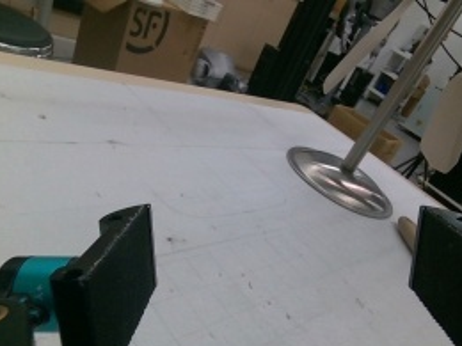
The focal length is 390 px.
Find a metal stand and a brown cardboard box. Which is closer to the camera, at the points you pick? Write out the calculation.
Metal stand: pixel (331, 173), depth ≈ 46.5 cm
Brown cardboard box: pixel (137, 38), depth ≈ 167.1 cm
Depths: 46.5 < 167.1
Closer: metal stand
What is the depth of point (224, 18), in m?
2.979
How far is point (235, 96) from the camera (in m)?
0.587
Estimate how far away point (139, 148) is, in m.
0.331
